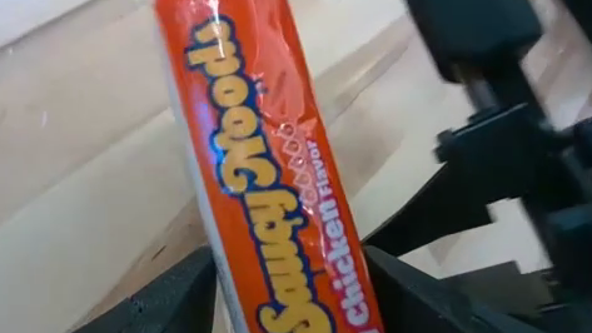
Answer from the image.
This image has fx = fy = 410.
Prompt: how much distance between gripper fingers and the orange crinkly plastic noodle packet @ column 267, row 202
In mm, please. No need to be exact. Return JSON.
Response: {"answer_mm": 39}

